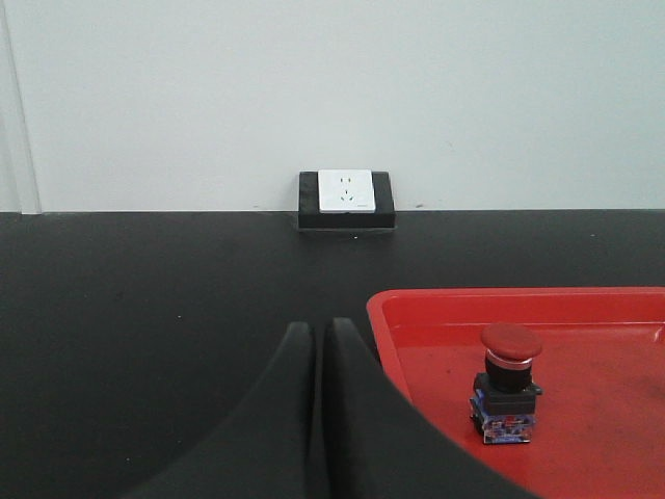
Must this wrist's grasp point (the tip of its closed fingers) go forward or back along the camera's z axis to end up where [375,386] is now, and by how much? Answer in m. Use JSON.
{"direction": "back", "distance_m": 0.033}

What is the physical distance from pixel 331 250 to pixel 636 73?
557mm

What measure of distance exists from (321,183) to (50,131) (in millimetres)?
435

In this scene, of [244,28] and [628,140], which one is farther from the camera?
[628,140]

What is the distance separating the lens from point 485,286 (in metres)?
0.598

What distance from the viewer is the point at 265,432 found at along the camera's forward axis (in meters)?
0.073

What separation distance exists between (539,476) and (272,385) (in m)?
0.310

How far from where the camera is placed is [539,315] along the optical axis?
50.7 cm

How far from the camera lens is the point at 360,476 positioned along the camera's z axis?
63 millimetres

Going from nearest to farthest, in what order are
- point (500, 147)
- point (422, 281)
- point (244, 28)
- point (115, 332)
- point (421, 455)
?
point (421, 455) < point (115, 332) < point (422, 281) < point (244, 28) < point (500, 147)

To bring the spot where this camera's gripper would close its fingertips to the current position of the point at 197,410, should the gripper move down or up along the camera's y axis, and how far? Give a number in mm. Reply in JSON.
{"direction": "down", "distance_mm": 111}

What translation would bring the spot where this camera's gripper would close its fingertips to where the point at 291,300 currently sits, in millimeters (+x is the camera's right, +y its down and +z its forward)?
(-34, 52, 442)

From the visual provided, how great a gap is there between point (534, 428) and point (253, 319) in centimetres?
27.6

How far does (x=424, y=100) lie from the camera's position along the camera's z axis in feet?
2.664

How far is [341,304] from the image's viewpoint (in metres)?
0.554

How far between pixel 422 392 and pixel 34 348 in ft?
1.143

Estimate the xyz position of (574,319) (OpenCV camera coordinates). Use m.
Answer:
(0.247, 0.092, 0.508)

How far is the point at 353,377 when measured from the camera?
0.089 meters

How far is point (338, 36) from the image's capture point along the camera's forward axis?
30.57 inches

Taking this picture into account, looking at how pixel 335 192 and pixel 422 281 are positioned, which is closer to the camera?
pixel 422 281

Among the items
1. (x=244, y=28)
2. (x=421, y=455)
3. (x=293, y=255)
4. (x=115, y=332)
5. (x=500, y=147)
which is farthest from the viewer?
(x=500, y=147)

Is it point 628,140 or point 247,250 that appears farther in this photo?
point 628,140

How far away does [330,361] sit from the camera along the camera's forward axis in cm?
9.9

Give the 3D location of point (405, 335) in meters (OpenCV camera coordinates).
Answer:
(0.079, 0.104, 0.489)

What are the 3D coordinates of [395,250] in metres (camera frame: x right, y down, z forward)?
(0.101, 0.033, 0.705)

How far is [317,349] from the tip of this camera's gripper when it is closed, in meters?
0.317

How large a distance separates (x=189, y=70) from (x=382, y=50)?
29.6cm
